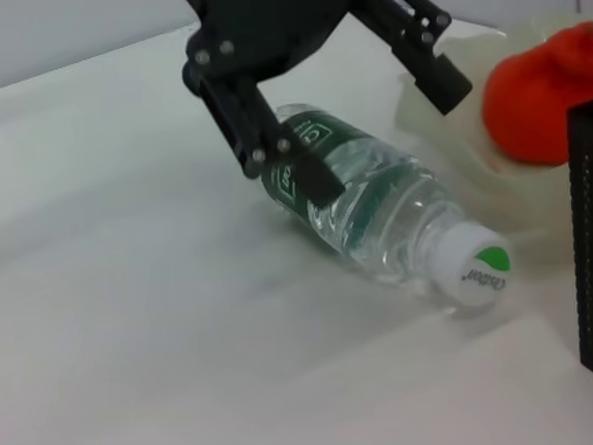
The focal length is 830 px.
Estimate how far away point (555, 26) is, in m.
0.528
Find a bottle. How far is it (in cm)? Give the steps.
Location: (397, 225)
Edges: (348, 258), (418, 163)
Span in pixels = √((418 - 348)² + (258 - 163)²) = 118 px
Real span ≈ 5.7 cm
Depth = focal length · real span / span in pixels = 830 · 5.7 / 118 = 40.1 cm
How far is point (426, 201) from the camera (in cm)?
37.9
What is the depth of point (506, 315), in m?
0.365
